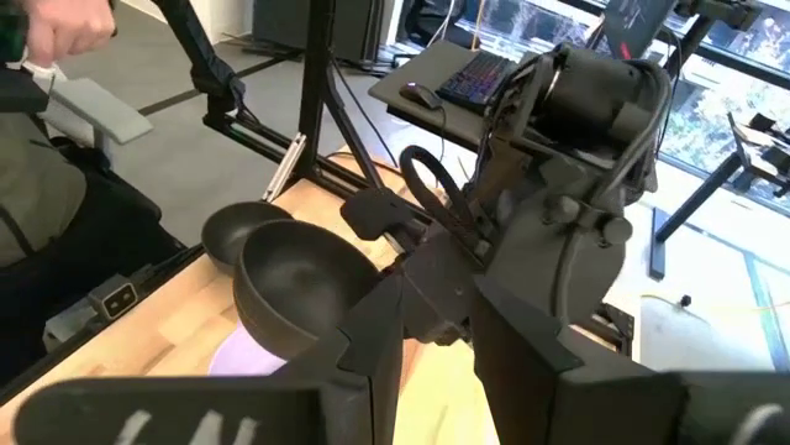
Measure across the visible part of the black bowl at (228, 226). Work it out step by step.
True size ≈ 12.9 cm
Opposite edges: (208, 256), (267, 202)
Size in pixels = √((267 − 208)² + (256 − 202)²) = 80 px
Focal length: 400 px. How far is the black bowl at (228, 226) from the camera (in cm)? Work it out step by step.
Distance = focal length × true size ÷ size in pixels = 400 × 12.9 ÷ 80 = 64.5 cm
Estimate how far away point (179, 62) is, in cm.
272.8
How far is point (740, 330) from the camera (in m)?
2.15
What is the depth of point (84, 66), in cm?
242.3
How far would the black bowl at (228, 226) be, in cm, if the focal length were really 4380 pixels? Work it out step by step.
Distance = focal length × true size ÷ size in pixels = 4380 × 12.9 ÷ 80 = 706.3 cm
